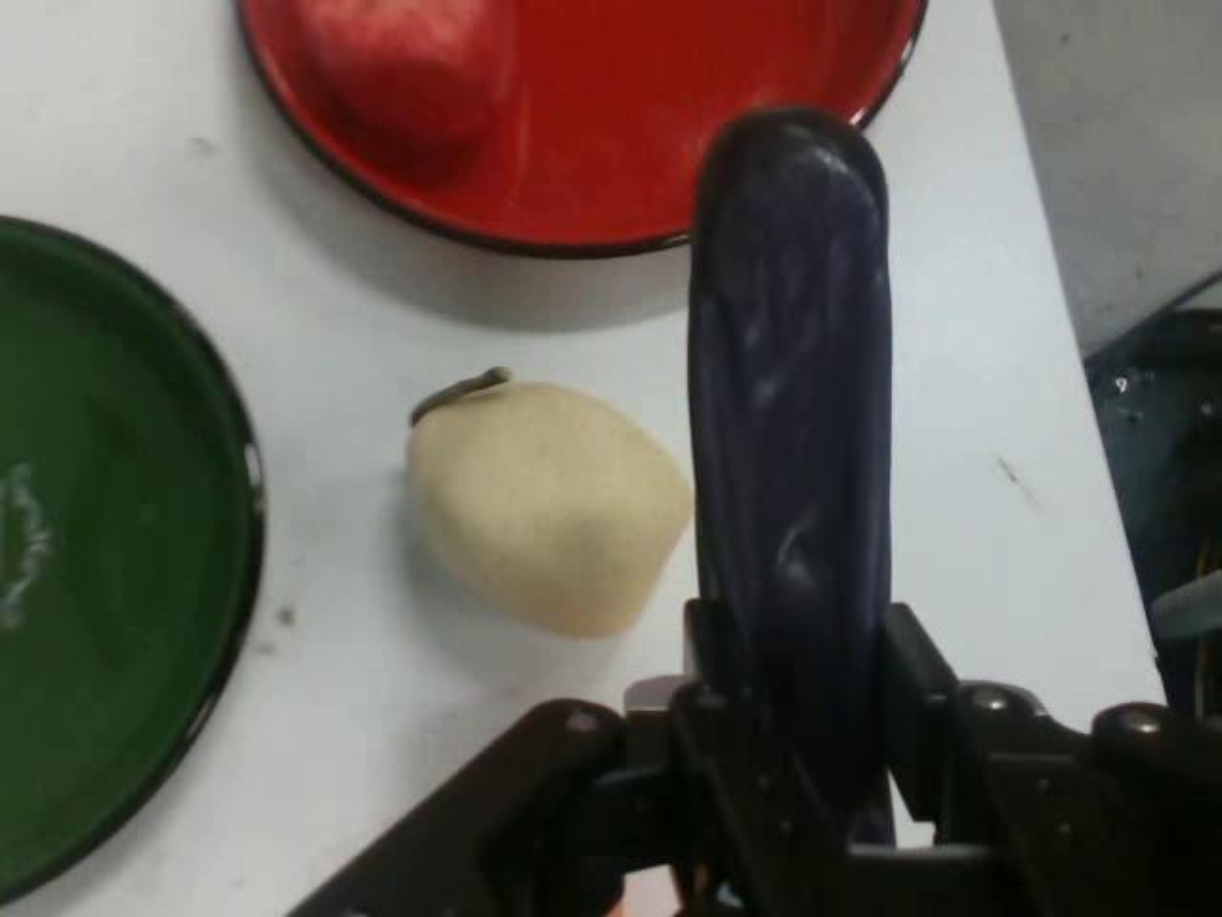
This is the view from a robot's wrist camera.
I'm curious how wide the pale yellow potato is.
8.8 cm
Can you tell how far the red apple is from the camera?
37.0 cm
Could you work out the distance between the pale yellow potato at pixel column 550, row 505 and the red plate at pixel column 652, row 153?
15.5 cm
